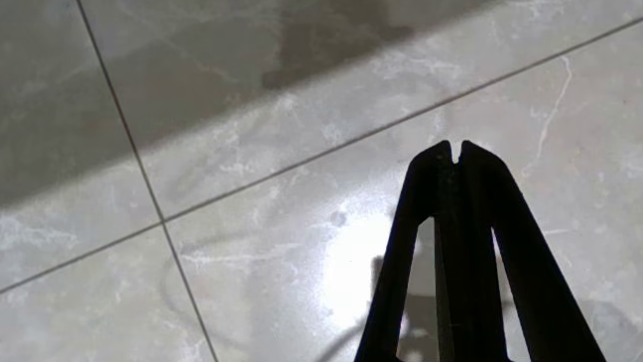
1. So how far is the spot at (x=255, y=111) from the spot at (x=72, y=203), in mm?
About 206 millimetres.
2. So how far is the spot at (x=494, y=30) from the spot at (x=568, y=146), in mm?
About 143 millimetres.
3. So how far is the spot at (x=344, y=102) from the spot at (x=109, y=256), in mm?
About 282 millimetres.
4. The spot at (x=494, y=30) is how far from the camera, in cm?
Depth: 66.3 centimetres.
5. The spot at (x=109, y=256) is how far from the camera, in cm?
Around 67.8 centimetres.
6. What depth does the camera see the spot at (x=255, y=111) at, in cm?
Maybe 68.2 centimetres.
